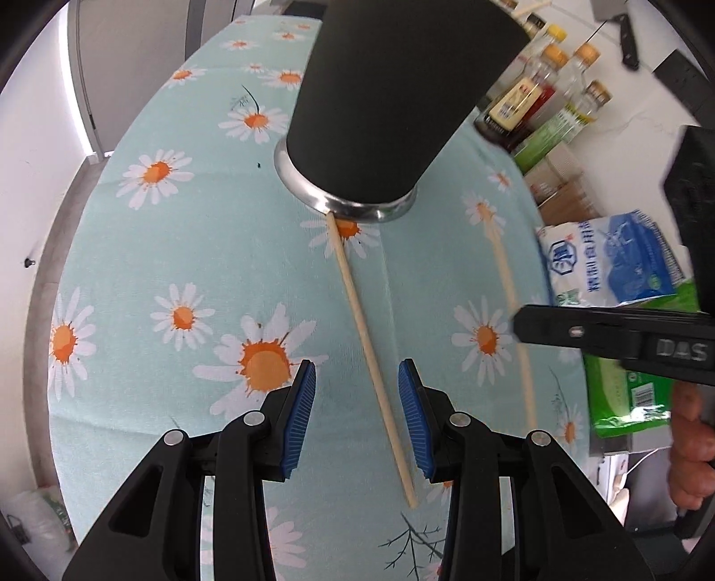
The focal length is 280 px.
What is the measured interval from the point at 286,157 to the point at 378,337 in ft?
0.46

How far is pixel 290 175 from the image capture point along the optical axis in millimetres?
176

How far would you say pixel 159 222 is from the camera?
137 millimetres

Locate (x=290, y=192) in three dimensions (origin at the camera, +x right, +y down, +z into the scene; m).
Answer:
(-0.048, -0.074, 0.178)

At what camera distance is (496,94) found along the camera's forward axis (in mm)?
334

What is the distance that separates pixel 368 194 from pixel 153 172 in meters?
0.16

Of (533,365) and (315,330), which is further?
(533,365)

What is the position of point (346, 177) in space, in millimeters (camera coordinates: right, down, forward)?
(-8, -76, 160)

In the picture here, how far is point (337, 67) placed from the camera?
10.1cm

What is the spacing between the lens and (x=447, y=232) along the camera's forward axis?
0.713ft

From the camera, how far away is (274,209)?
169 millimetres

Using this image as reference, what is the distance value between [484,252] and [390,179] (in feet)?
0.38

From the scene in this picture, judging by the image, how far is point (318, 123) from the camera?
13.5 centimetres

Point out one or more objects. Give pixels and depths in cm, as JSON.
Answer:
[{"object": "blurred chopstick", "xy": [510, 286], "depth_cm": 22.4}, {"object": "daisy-print table", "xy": [179, 250], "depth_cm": 13.7}, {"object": "black holder", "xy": [393, 98], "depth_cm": 10.7}]

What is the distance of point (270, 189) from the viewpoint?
0.568 ft

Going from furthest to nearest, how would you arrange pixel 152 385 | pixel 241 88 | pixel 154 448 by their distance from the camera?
pixel 241 88 > pixel 152 385 > pixel 154 448

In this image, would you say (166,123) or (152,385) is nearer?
(152,385)

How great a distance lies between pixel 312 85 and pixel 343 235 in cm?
10.0
